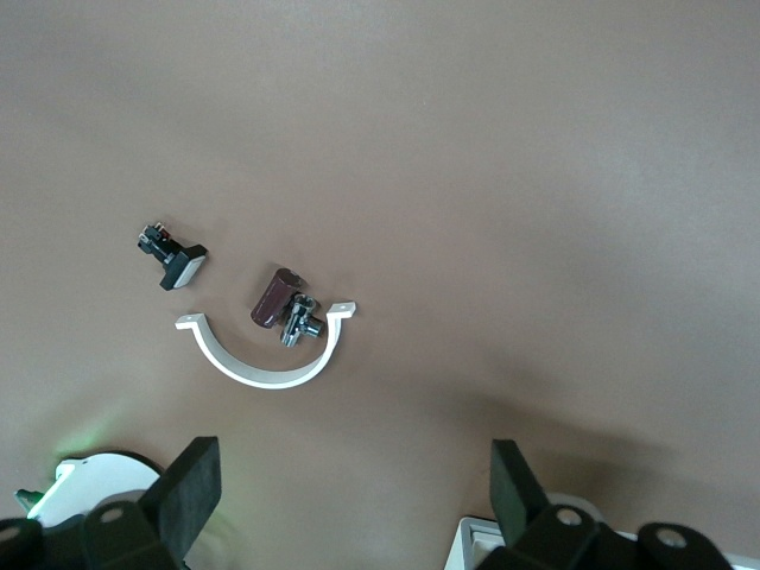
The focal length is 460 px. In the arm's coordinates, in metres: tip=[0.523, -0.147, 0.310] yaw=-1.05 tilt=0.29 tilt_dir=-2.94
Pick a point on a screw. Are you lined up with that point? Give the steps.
Screw: at (669, 537)
Going straight down, the gripper lands at: (402, 238)
Offset right in the picture ~ 0.075 m
Offset up in the picture ~ 0.034 m, ignoring height (the point only appears below the landing spot because of the viewpoint)
Picture right, in the arm's axes = (cos(yaw), sin(yaw)) = (cos(-1.05), sin(-1.05)) = (0.498, -0.867)
Picture up, in the arm's axes = (-sin(yaw), cos(yaw)) = (0.867, 0.498)
Move = offset right * picture right + offset up * picture up = 0.075 * (0.498, -0.867) + 0.034 * (0.867, 0.498) = (0.067, -0.048) m
New position = tip + move = (0.523, -0.147) + (0.067, -0.048) = (0.590, -0.195) m
Distance to move = sqrt(0.067**2 + (-0.048)**2) = 0.082 m
Lined up (within 0.02 m)? 0.082 >= 0.02, so no
